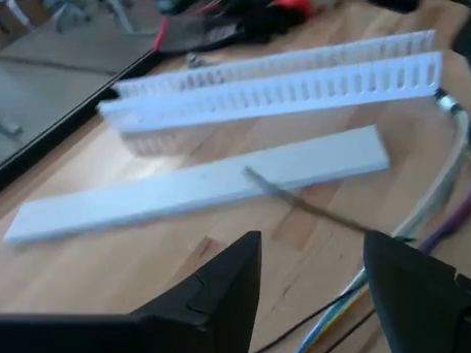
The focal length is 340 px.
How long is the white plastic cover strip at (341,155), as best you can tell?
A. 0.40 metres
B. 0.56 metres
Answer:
A. 0.40 metres
